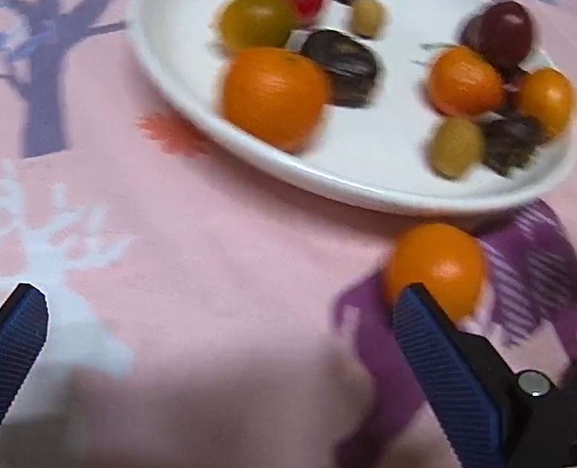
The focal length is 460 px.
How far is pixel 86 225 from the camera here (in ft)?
0.527

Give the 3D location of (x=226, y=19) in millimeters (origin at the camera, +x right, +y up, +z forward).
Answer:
(-28, 103, 201)

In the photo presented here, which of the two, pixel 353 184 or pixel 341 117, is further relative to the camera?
pixel 341 117

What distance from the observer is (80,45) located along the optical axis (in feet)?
0.700

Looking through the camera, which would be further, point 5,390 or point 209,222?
point 209,222

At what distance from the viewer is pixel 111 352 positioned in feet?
0.456

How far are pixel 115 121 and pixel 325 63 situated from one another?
100 millimetres

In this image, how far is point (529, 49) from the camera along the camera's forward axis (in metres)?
0.207

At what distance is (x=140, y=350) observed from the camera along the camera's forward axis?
14.2 centimetres

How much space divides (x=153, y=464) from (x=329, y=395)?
6.1cm

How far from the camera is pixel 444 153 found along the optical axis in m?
0.189

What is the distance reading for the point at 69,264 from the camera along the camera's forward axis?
0.151 meters

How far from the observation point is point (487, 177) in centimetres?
20.4

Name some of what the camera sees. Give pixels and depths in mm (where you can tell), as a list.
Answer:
- white plate [181, 65]
- loose orange [435, 267]: 146 mm

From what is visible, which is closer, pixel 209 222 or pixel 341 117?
pixel 209 222

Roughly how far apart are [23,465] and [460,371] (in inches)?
4.93

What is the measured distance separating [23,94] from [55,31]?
57 mm

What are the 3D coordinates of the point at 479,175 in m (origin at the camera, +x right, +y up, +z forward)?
(0.092, 0.025, 0.203)
